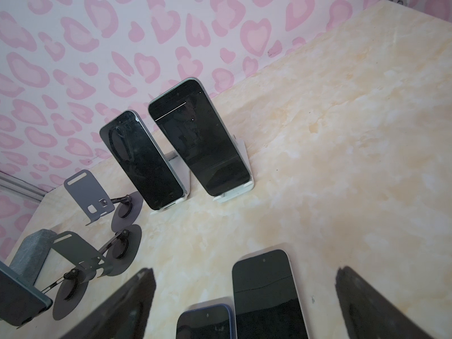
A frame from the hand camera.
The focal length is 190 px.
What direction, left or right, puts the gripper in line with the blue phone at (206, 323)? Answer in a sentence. The lateral correction needed for the blue phone at (206, 323) is to the left.
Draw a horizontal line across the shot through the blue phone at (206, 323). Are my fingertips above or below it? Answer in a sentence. The fingertips appear above the blue phone at (206, 323) in the shot.
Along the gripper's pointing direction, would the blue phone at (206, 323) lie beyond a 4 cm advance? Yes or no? yes
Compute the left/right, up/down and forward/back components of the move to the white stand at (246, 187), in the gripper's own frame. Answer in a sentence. In gripper coordinates, the offset from the fingertips to the white stand at (246, 187) is 0.3 cm right, 5.8 cm down and 17.8 cm forward.
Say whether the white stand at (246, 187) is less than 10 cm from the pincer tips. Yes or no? no
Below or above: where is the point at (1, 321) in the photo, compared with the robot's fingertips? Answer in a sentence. In the photo, the point at (1, 321) is below the robot's fingertips.
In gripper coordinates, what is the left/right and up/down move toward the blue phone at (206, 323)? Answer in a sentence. The in-plane displacement from the gripper axis to the blue phone at (206, 323) amounts to 4.1 cm left and 14.4 cm down.
